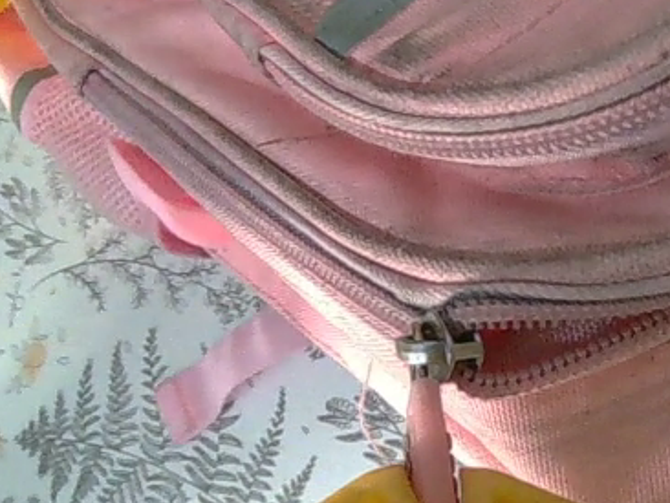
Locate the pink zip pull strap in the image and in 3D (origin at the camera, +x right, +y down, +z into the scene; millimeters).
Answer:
(431,432), at (12, 22, 85)

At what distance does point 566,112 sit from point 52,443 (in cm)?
29.6

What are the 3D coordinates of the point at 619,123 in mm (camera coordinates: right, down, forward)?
(39, -18, 94)

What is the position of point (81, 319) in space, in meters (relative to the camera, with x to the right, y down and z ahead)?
(-0.111, 0.030, 0.335)

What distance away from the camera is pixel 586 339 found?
101 mm

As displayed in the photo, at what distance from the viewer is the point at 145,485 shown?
0.29 m

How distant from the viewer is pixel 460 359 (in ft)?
0.31

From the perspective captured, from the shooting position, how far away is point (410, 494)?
8.3 centimetres

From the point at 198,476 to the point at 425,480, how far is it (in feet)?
0.70

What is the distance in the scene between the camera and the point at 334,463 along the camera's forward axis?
25.0 centimetres

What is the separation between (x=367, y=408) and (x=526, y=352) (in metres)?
0.15

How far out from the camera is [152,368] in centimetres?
30.6

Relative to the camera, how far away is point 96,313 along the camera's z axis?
0.33m

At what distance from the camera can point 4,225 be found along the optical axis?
380mm

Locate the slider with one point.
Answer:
[440, 348]

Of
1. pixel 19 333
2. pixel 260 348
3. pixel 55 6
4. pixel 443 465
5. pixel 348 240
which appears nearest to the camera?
pixel 443 465

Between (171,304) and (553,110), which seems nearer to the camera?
(553,110)

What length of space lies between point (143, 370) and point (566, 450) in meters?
0.23

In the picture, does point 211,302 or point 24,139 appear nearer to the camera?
point 211,302
